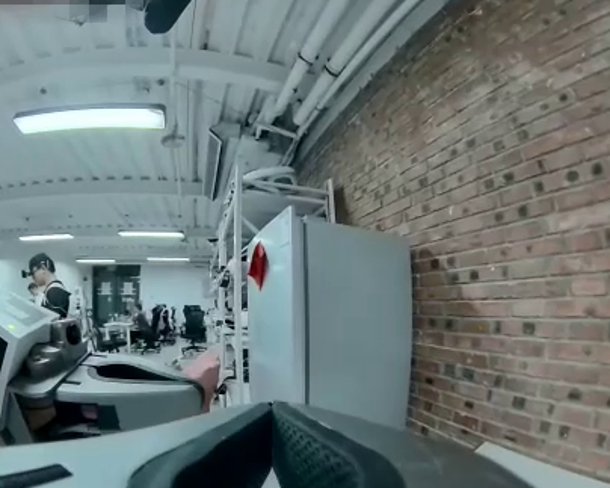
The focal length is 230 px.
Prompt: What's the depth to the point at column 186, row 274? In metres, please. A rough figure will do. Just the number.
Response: 4.14

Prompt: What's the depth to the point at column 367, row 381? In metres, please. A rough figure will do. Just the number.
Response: 0.69

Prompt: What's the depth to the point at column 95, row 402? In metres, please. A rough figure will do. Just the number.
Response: 0.08

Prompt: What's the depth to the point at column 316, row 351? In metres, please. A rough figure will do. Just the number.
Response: 0.62

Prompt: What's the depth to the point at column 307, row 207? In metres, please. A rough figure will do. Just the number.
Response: 1.46

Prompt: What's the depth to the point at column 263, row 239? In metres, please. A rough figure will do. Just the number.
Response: 0.85

